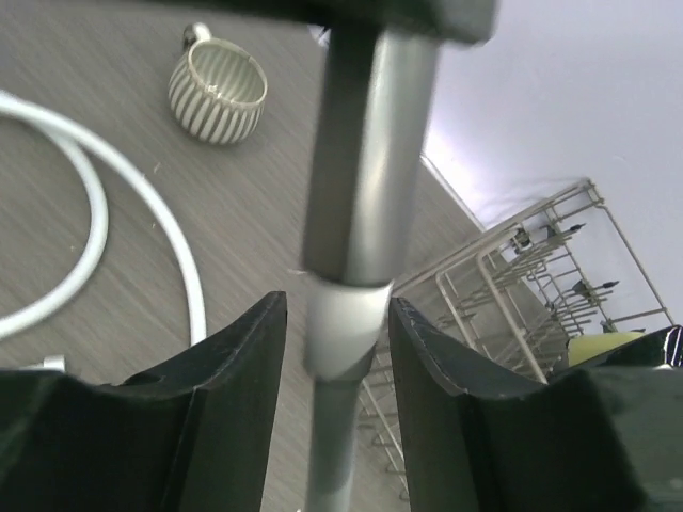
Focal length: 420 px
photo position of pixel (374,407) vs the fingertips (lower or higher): lower
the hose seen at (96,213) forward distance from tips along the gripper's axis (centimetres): 18.5
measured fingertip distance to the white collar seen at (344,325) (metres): 0.039
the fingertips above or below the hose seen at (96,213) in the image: below
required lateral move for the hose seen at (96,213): left
